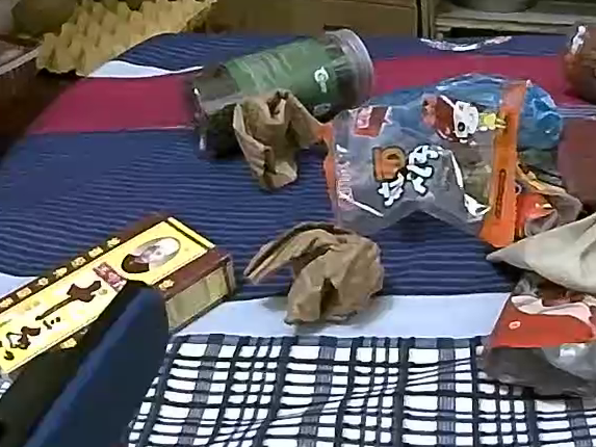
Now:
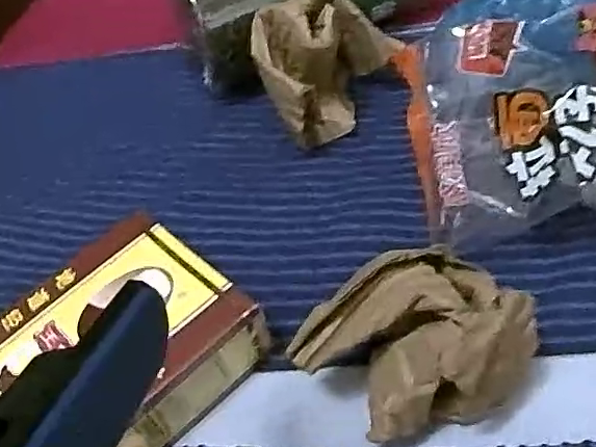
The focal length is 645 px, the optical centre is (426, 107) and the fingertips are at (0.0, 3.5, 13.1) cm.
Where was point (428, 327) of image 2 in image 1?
[320, 256]
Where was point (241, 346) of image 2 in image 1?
[218, 279]
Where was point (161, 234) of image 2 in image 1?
[173, 221]
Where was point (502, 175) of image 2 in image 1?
[375, 194]
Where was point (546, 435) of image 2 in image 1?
[389, 332]
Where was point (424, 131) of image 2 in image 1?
[332, 170]
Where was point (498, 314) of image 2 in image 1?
[356, 246]
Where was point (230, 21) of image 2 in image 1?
[220, 108]
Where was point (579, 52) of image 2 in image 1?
[424, 125]
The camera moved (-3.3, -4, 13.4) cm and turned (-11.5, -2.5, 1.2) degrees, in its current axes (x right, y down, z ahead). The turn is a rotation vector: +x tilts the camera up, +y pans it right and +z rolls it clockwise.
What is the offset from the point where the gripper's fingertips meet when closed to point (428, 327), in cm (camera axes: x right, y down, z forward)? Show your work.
In image 1: (320, 256)
Lens distortion: small
Corrected for the turn = (320, 256) rotated by (11.5, 2.5, -1.2) degrees = (353, 125)
Parallax in y = 125 − 327 = -202 px
Pixels from centre = 125 − 107 = 18 px
Depth = (focal length × move down − pixels from centre × move ahead) ÷ parallax = (645 × (-4) − 18 × 13.4) ÷ (-202) = (-2580 − 241.2) ÷ (-202) = -2821.2 ÷ (-202) = 14.0 cm
Right of the camera ≈ 0.1 cm
Down from the camera ≈ 5.0 cm
From the fingertips = (right, down, depth) − fingertips = (0.1, 5.0, 14.0) − (0.0, 3.5, 13.1) = (0.1, 1.5, 0.9) cm
Between the fingers? maybe
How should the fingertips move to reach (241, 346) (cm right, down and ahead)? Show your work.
In image 1: (218, 279)
Lens distortion: significant, but it mostly cancels in the depth
Corrected for the turn = (218, 279) rotated by (11.5, 2.5, -1.2) degrees = (257, 148)
Parallax in y = 148 − 346 = -198 px
Pixels from centre = 148 − 107 = 41 px
Depth = (focal length × move down − pixels from centre × move ahead) ÷ parallax = (645 × (-4) − 41 × 13.4) ÷ (-198) = (-2580 − 549.4) ÷ (-198) = -3129.4 ÷ (-198) = 15.8 cm
Right of the camera ≈ -4.9 cm
Down from the camera ≈ 6.4 cm
From the fingertips = (right, down, depth) − fingertips = (-4.9, 6.4, 15.8) − (0.0, 3.5, 13.1) = (-4.9, 2.9, 2.7) cm
Between the fingers? no
